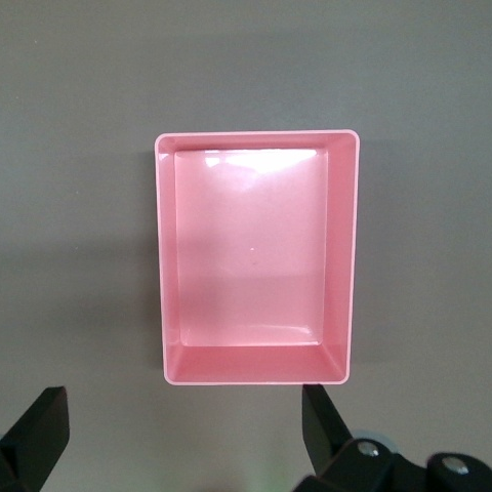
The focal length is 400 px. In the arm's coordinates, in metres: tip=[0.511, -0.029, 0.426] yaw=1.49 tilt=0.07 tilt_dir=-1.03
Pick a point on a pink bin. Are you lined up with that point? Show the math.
Pink bin: at (257, 205)
Spot straight below the gripper: (217, 242)
Gap right in the image ~ 0.059 m
Gap up in the image ~ 0.055 m
Image right, in the arm's axes = (cos(yaw), sin(yaw)) = (cos(1.49), sin(1.49)) = (0.081, 0.997)
Image up, in the arm's axes = (-sin(yaw), cos(yaw)) = (-0.997, 0.081)
Move = gap right * image right + gap up * image up = 0.059 * (0.081, 0.997) + 0.055 * (-0.997, 0.081) = (-0.050, 0.063) m
Target = tip + move = (0.511, -0.029) + (-0.050, 0.063) = (0.461, 0.034) m
Distance to move = sqrt((-0.050)**2 + 0.063**2) = 0.080 m
Lined up (within 0.02 m)? 0.080 >= 0.02, so no
